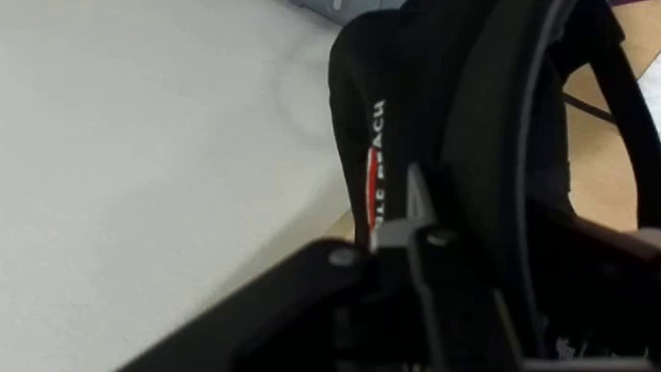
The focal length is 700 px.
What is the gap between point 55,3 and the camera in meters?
1.230

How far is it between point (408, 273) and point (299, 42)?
1.247 meters

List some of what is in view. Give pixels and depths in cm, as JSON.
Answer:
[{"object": "brim", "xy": [518, 115], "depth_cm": 13.1}]

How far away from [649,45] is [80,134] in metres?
0.755

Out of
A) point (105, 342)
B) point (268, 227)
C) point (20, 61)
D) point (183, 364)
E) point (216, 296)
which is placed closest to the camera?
point (183, 364)

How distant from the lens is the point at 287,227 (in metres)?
0.938

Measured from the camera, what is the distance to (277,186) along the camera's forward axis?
993 millimetres

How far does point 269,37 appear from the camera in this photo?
1315mm

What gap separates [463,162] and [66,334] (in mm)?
686

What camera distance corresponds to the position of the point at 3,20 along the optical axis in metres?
1.145

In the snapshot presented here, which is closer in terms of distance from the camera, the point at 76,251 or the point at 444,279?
the point at 444,279

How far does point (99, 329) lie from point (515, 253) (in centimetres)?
70.3

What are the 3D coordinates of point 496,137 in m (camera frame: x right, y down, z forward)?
(0.033, -0.010, 0.137)

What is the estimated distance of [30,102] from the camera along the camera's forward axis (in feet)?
3.337

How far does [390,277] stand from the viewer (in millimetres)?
120

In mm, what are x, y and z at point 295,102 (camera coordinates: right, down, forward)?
(-58, -141, 1166)

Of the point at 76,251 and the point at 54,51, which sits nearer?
the point at 76,251

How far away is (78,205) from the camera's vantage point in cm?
88.5
